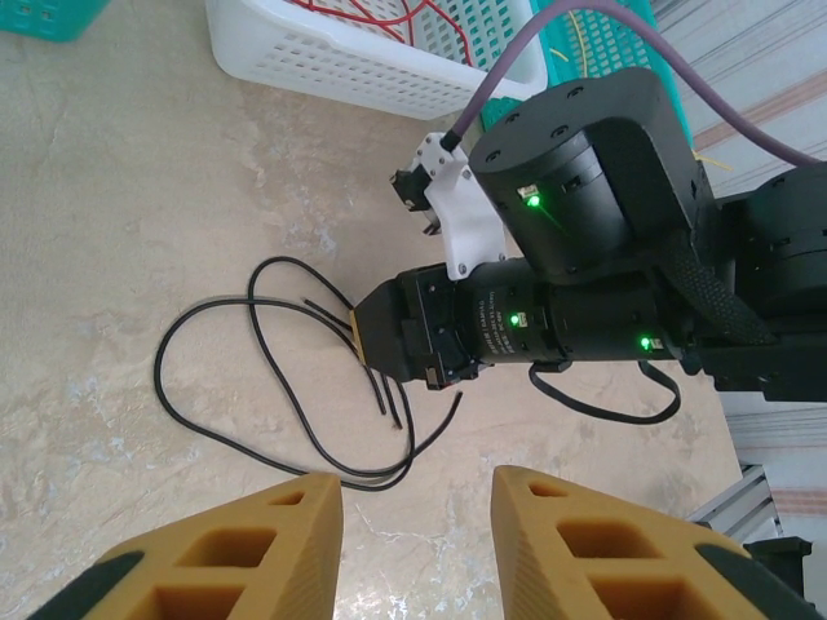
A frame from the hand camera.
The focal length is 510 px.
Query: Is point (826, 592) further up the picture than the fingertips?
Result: no
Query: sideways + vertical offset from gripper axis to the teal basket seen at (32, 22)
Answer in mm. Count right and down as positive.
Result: -197, -91
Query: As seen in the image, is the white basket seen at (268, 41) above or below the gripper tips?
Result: above
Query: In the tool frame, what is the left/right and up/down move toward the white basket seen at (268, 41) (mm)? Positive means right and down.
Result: -84, -83
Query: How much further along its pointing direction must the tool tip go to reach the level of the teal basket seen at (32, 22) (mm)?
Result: 226
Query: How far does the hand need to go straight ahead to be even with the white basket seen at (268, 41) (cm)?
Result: 25.6
